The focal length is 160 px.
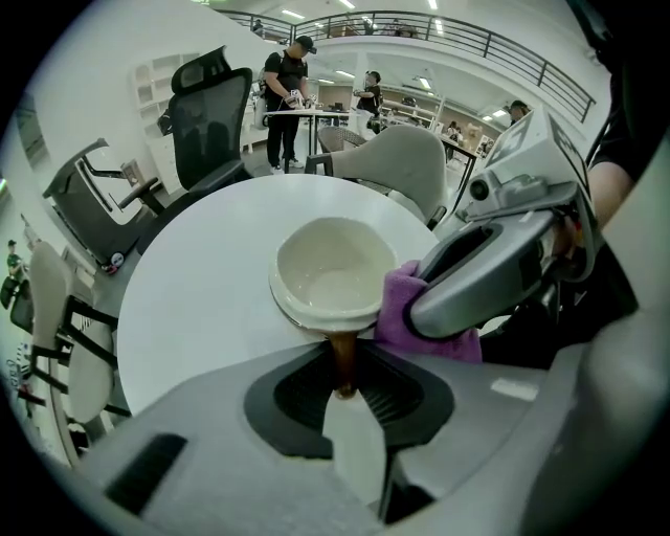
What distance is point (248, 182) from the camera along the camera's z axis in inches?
10.91

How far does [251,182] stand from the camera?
0.278m

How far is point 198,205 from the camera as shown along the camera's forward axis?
0.235 m

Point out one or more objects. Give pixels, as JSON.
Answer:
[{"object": "round white table", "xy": [199, 293]}]

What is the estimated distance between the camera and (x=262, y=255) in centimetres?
20.7
